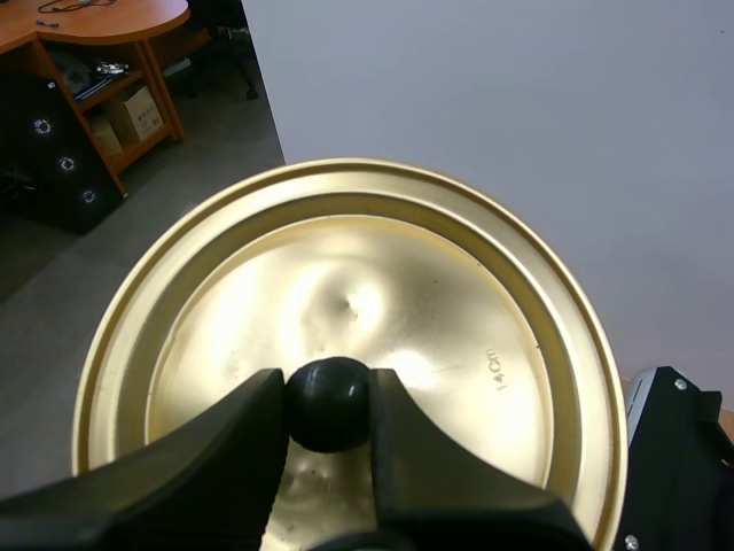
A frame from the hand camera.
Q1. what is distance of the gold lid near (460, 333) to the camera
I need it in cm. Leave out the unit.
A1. 14.4

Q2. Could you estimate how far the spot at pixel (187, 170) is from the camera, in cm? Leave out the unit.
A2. 222.0

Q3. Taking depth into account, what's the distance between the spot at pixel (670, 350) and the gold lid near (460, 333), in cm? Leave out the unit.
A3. 43.8

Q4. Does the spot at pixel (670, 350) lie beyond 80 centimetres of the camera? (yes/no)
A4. no

